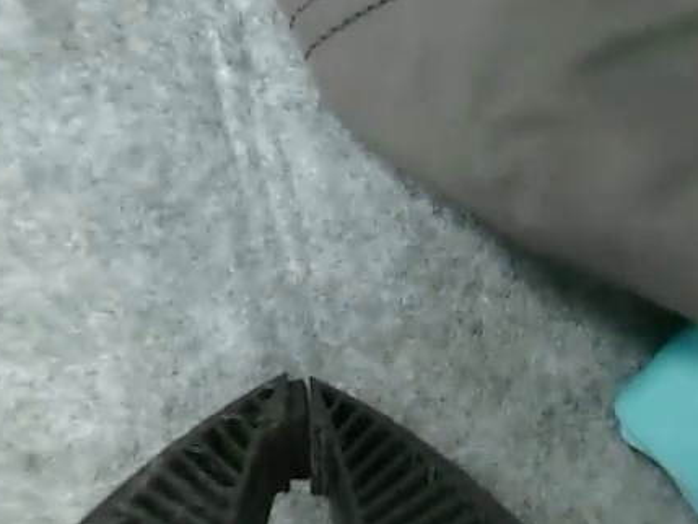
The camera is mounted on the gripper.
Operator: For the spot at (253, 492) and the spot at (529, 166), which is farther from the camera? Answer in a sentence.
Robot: Comparing the spot at (253, 492) with the spot at (529, 166), the object at greater depth is the spot at (529, 166).
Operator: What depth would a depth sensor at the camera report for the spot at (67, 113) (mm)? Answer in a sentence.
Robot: By my estimate, the spot at (67, 113) is 139 mm from the camera.
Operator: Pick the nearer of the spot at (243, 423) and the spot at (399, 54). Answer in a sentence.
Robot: In this photo, of the spot at (243, 423) and the spot at (399, 54), the one closer to the camera is the spot at (243, 423).
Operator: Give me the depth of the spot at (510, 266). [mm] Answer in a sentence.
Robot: Along the camera's viewing axis, the spot at (510, 266) is 152 mm out.
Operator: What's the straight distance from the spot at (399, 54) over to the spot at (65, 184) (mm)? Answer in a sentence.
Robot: The spot at (399, 54) and the spot at (65, 184) sit about 68 mm from each other.
